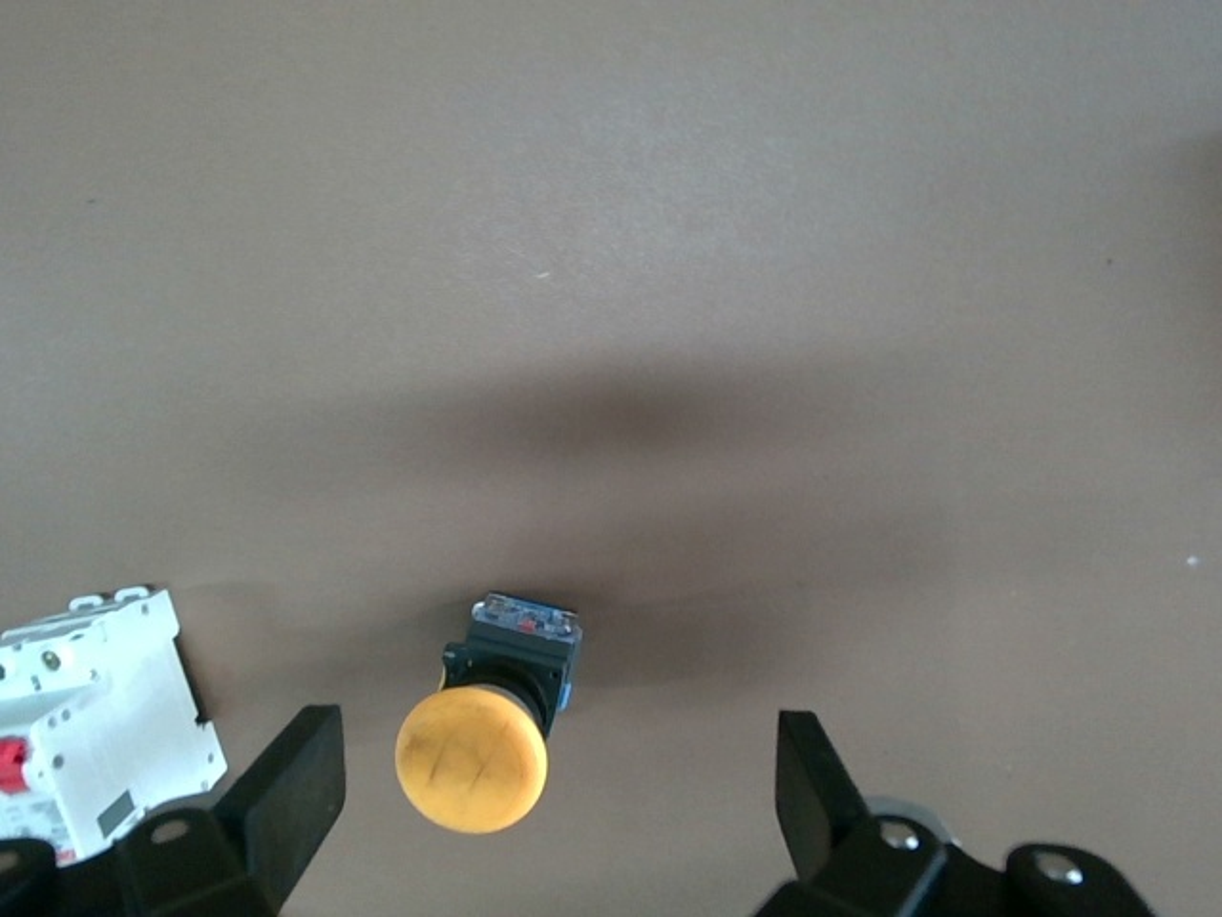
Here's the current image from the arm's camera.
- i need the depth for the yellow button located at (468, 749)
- Close to 18.1 cm.
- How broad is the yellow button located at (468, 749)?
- Something like 3.8 cm.
